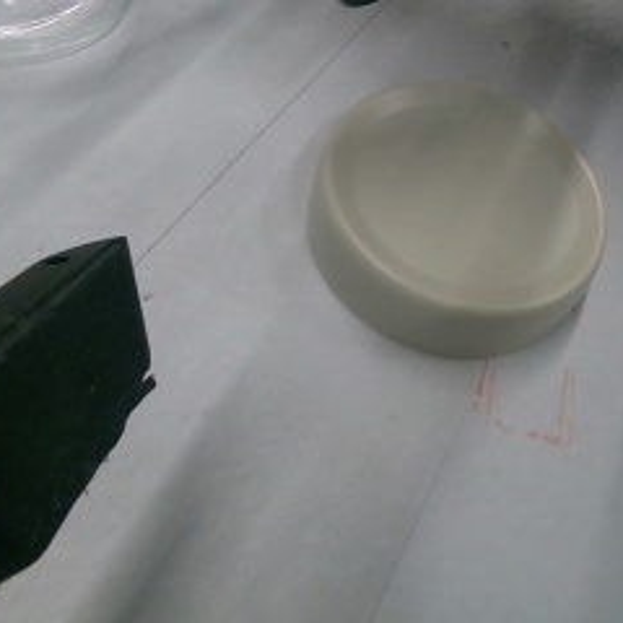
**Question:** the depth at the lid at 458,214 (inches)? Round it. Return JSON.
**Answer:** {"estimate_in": 6}

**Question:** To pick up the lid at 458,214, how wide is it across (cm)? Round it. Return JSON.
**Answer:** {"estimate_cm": 8}

